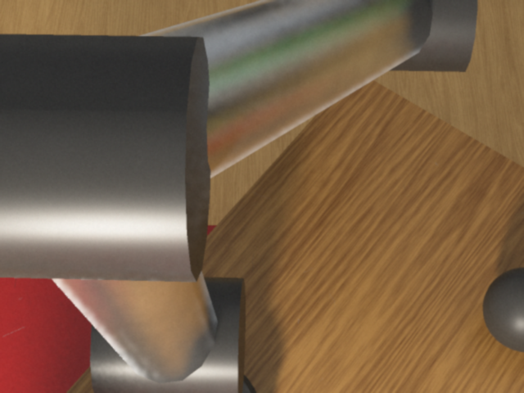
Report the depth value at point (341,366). From the lens, point (341,366) is about 24.8 inches away.
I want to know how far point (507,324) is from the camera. The distance from the camera to point (507,324) comes out to 23.5 inches.
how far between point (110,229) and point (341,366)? Straight-line distance, point (110,229) to point (341,366): 17.2 inches.
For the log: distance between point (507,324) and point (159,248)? A string stretched from point (507,324) to point (159,248) would measure 16.7 inches.
